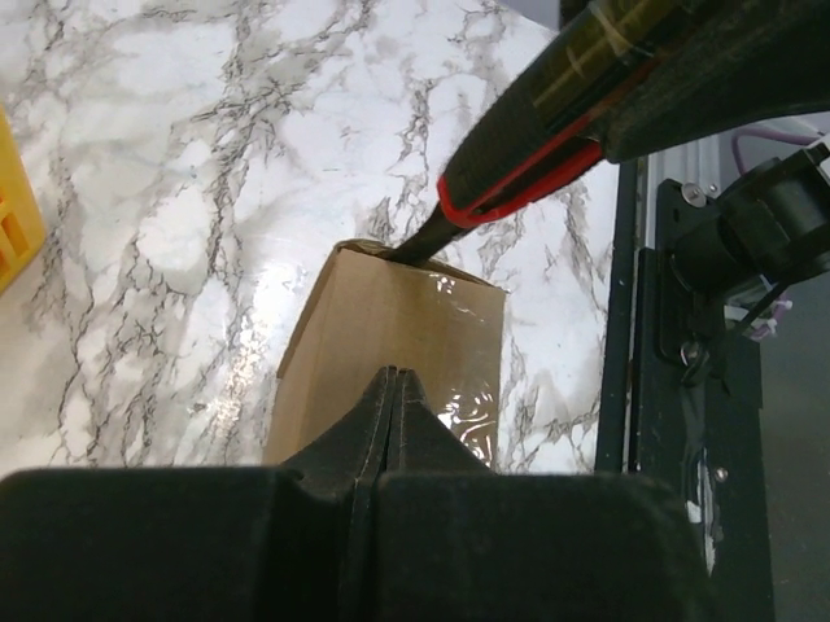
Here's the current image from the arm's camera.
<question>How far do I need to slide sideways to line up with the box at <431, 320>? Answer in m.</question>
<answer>0.010 meters right</answer>
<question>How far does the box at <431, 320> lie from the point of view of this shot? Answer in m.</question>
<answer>0.162 meters</answer>
